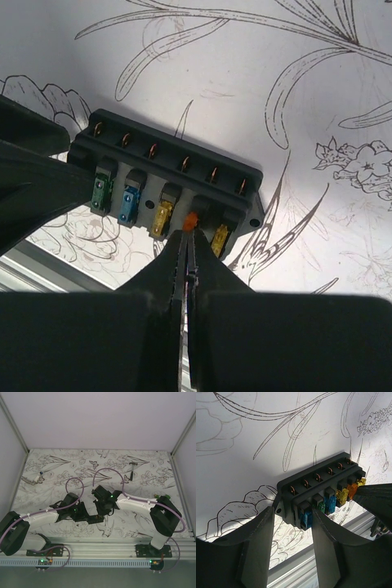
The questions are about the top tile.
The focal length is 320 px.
### Estimate how far the orange fuse at 190,220 sits to the left or right of the gripper tips.
Right: 5 mm

### Along the viewing direction, how far away is the orange fuse at 190,220?
145 mm

